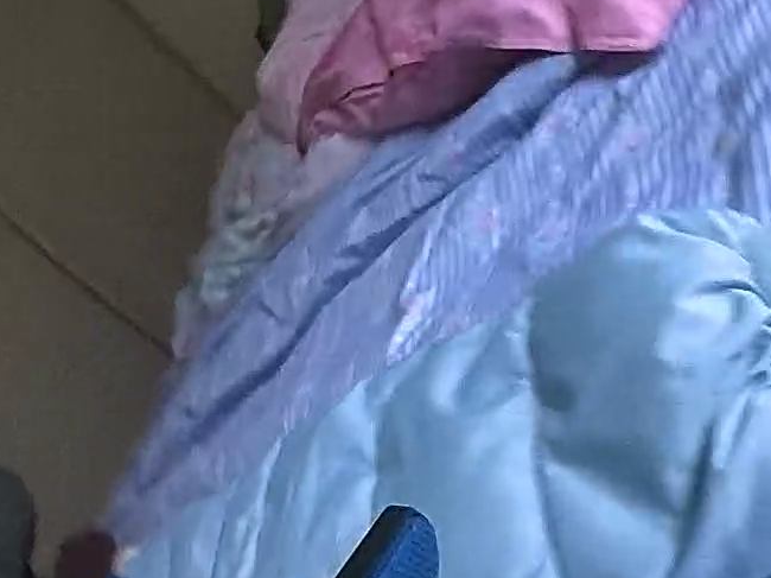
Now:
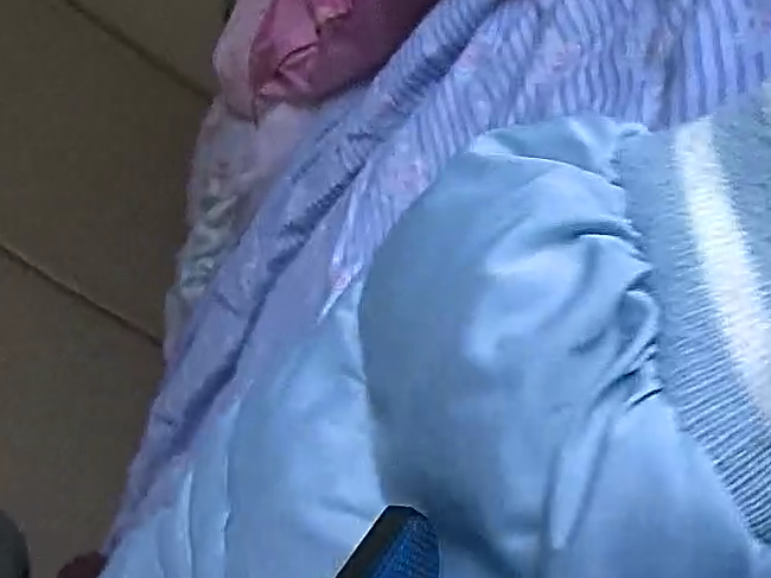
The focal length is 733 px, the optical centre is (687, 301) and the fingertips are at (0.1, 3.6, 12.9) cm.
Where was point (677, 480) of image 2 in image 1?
out of view
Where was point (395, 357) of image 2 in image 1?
[586, 357]
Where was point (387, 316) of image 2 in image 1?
[579, 329]
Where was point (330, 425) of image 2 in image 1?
[502, 410]
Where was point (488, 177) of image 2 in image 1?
[663, 245]
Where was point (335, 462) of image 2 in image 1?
[506, 436]
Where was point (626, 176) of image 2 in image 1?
[752, 254]
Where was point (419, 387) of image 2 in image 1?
[611, 375]
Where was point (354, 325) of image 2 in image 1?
[521, 340]
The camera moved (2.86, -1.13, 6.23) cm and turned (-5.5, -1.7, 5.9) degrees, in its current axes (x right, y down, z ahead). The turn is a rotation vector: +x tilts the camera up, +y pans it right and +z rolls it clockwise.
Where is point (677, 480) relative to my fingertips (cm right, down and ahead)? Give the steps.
In image 1: out of view, so can't triangulate
Depth by eye ≈ 9.2 cm
Right of the camera = (x - centre x) × depth / focal length = (677 - 687) × 9.2 / 733 = -0.1 cm
Down from the camera = (y - centre y) × depth / focal length = (480 - 301) × 9.2 / 733 = 2.2 cm
From the fingertips = (right, down, depth) - fingertips = (-0.1, 2.2, 9.2) - (0.1, 3.6, 12.9) = (-0.2, -1.4, -3.7) cm
Would closing now pinch that exact spot? no
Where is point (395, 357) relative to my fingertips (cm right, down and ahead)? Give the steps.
In image 1: (586, 357)
Lens distortion: too large to triangulate
Depth by eye ≈ 12.0 cm
Right of the camera ≈ -5.1 cm
Down from the camera ≈ 1.0 cm
From the fingertips = (right, down, depth) - fingertips = (-5.1, 1.0, 12.0) - (0.1, 3.6, 12.9) = (-5.2, -2.6, -0.9) cm
Would closing now pinch that exact spot? no
